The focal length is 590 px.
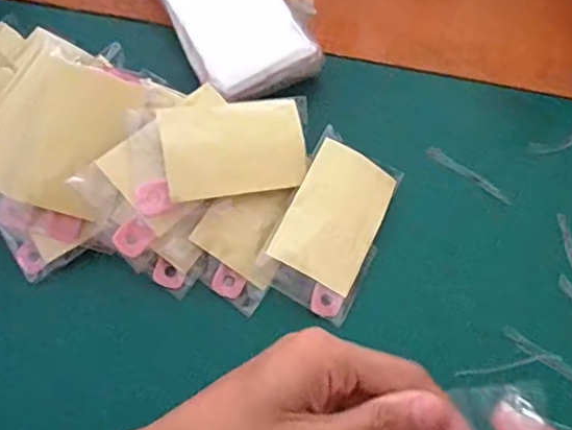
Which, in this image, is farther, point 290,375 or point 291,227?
point 291,227

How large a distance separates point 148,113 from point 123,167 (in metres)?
0.04

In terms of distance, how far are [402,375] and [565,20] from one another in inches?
14.56

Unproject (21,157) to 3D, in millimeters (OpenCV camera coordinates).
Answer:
(-169, -37, 381)

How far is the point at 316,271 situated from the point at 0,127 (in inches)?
8.79

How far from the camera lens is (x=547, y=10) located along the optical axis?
1.538ft

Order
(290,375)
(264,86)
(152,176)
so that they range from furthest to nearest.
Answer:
(264,86) → (152,176) → (290,375)

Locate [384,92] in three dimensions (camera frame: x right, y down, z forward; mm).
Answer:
(76, -94, 447)

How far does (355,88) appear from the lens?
443 millimetres

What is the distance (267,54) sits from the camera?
16.20 inches

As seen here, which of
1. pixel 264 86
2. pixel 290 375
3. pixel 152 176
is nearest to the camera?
pixel 290 375

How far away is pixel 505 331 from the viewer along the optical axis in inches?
14.66

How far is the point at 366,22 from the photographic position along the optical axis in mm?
471

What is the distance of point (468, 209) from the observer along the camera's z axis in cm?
41.0

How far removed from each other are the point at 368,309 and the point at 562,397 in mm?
129

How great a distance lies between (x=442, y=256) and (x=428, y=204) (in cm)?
3.8

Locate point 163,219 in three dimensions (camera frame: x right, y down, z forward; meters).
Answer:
(-0.076, 0.003, 0.368)

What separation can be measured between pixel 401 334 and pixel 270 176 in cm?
13.2

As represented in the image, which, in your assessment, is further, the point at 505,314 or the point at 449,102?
the point at 449,102

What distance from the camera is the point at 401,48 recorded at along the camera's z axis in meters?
0.46

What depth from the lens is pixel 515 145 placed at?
43.3 cm

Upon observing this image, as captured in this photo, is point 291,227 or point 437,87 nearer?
point 291,227

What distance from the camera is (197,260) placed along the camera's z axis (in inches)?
15.22
